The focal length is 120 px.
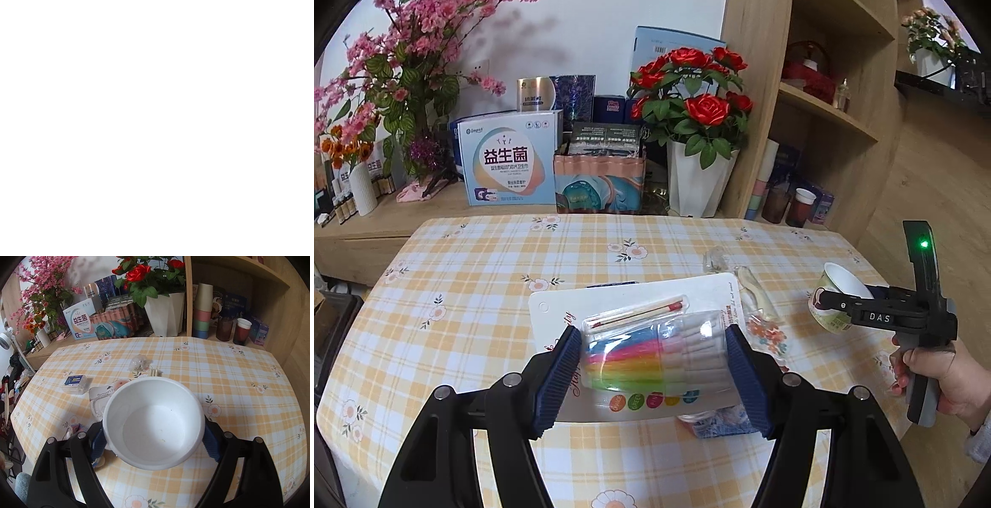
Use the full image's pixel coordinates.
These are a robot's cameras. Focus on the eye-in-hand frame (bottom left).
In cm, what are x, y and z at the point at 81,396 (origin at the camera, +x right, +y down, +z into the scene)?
(-20.0, 4.2, 27.8)

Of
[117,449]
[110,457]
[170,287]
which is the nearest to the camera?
[117,449]

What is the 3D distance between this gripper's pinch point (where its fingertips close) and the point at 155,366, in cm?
20.6

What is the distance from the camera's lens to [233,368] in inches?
11.40

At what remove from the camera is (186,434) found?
97mm

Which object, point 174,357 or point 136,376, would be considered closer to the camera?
point 136,376

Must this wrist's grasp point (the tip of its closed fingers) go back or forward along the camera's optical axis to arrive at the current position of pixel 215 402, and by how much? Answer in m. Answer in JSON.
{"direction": "forward", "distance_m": 0.100}

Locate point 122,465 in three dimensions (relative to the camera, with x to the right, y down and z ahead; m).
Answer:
(-0.057, 0.148, 0.162)

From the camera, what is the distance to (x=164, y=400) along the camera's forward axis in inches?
4.74

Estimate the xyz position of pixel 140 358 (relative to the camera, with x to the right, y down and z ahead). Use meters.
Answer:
(-0.041, -0.060, 0.332)

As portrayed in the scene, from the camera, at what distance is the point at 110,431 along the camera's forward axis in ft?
0.288

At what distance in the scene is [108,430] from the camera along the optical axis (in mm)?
84

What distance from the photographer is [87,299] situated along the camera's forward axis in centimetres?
42.0

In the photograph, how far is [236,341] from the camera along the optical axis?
408mm

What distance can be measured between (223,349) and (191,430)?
1.197 feet

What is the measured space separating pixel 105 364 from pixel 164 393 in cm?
30.0

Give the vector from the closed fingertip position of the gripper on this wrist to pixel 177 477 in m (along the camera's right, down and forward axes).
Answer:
(0.035, 0.121, 0.013)

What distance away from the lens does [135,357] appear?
1.093ft

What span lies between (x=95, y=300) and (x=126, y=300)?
162 mm

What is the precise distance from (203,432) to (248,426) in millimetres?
190

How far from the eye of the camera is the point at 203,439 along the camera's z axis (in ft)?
0.284

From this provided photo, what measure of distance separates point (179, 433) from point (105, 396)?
0.655ft

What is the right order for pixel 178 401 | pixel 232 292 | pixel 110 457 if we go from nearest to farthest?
pixel 178 401, pixel 110 457, pixel 232 292

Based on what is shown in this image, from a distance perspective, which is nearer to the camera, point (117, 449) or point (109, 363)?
point (117, 449)

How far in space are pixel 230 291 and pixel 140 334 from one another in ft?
1.851

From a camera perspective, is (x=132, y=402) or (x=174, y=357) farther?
(x=174, y=357)

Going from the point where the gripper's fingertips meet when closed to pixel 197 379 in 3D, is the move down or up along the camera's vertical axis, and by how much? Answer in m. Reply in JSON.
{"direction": "up", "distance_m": 0.039}
